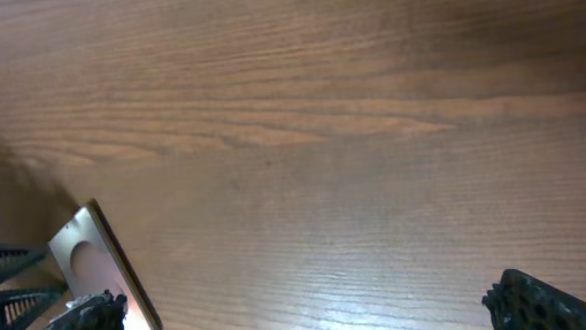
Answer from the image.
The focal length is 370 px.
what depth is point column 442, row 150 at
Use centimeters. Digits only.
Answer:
29.6
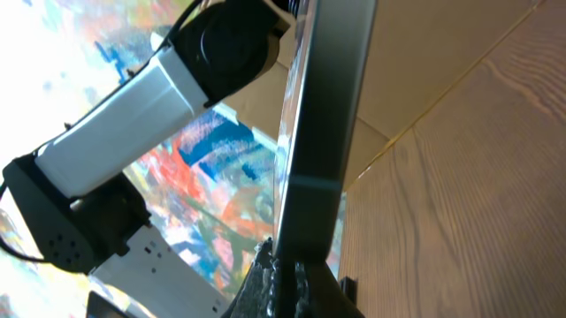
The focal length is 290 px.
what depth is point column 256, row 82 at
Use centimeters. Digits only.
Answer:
78.4
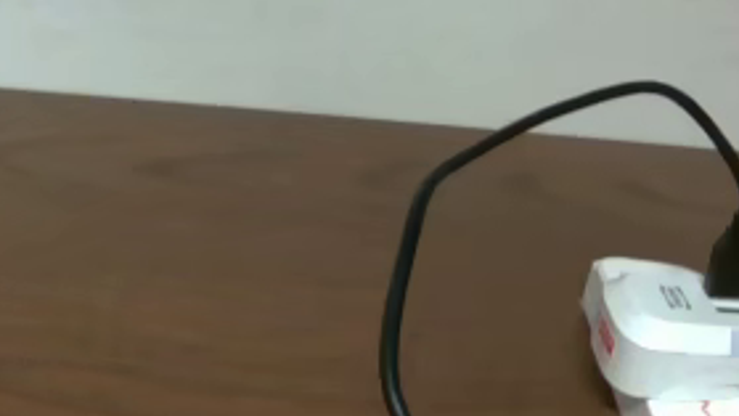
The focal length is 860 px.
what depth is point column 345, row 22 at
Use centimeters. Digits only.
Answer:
59.6
